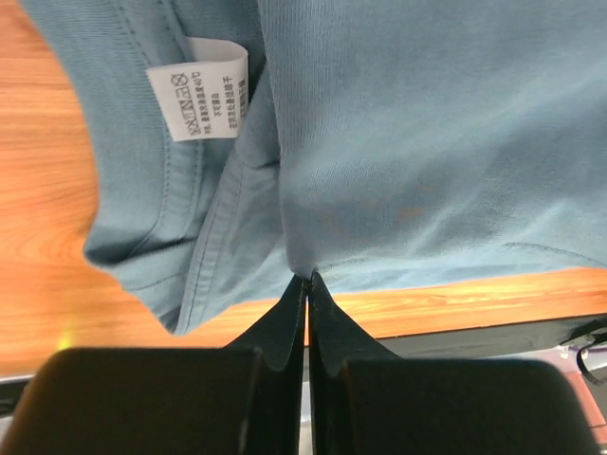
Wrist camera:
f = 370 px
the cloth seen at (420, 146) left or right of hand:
right
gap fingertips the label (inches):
3.5
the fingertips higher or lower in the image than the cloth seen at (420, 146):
lower
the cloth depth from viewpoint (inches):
4.2
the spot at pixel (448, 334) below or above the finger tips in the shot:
below
